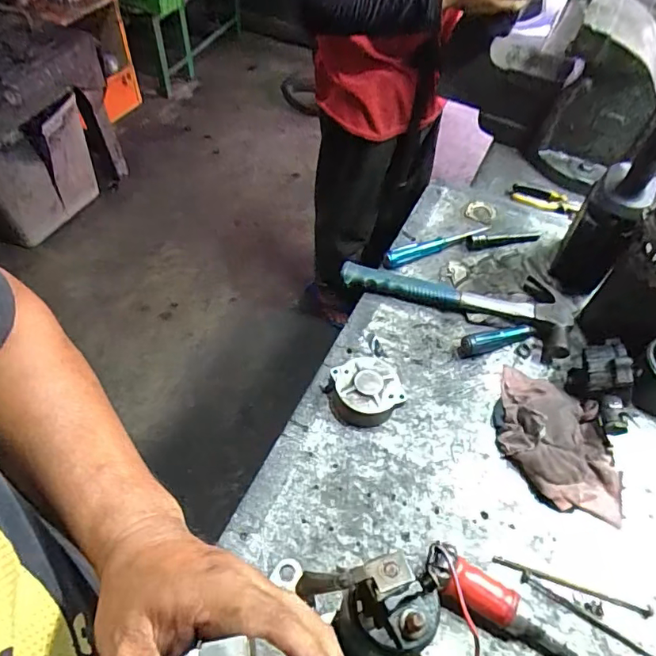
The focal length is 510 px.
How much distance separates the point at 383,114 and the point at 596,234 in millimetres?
560

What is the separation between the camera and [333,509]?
58.1cm

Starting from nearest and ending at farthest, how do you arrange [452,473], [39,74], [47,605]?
1. [47,605]
2. [452,473]
3. [39,74]

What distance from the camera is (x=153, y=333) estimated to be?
166.5 cm

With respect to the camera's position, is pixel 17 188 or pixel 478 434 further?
pixel 17 188

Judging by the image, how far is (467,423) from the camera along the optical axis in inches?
25.82

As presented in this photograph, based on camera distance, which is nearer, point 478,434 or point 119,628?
point 119,628

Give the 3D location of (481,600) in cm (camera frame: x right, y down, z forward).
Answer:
(15.1, 27.0, 50.5)

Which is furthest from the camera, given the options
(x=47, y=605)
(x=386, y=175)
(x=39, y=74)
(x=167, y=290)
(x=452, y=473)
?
(x=167, y=290)

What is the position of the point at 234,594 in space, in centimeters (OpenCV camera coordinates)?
(-4.6, 13.1, 25.2)

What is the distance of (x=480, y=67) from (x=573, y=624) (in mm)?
908

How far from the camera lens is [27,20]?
161.5 cm

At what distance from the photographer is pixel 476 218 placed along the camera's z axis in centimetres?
87.9

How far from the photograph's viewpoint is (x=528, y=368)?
716mm

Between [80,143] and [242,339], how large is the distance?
2.892 feet

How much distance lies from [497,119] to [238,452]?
1.130 metres

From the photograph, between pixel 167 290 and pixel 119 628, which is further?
pixel 167 290

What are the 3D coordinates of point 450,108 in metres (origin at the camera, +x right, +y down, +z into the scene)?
(0.515, -0.922, 2.154)

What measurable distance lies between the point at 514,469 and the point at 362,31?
0.786m

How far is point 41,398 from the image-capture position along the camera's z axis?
0.351 m

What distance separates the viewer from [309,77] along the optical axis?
7.733 feet

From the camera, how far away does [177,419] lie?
61.94 inches

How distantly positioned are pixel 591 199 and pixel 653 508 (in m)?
0.412
